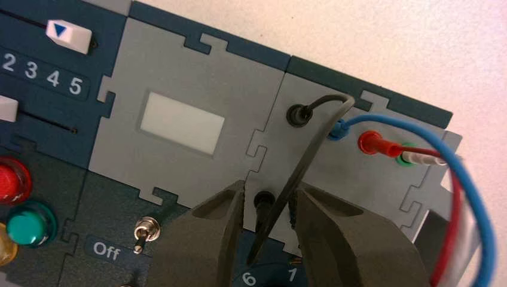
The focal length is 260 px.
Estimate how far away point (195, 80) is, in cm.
14.9
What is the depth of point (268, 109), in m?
0.150
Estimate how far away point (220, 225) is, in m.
0.083
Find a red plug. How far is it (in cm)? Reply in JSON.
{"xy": [372, 144], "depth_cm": 14.5}
